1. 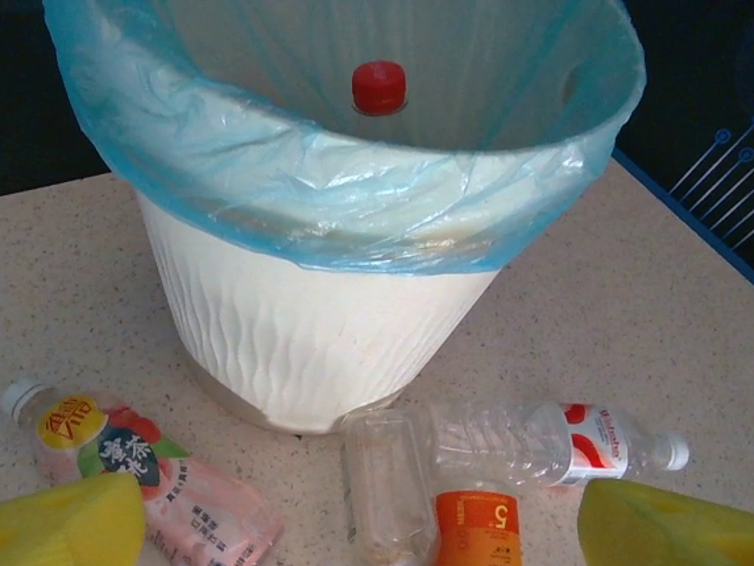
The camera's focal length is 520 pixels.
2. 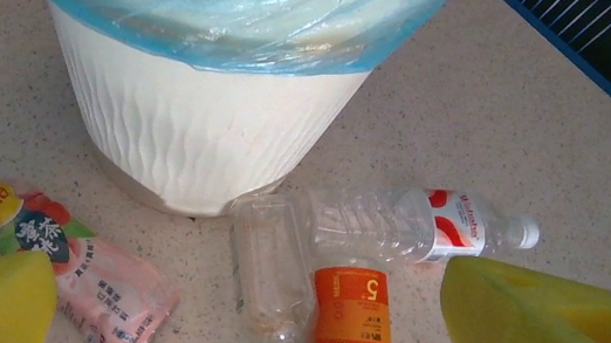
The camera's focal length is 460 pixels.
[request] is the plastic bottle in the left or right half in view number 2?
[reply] Left
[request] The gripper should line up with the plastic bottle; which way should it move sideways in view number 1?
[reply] Left
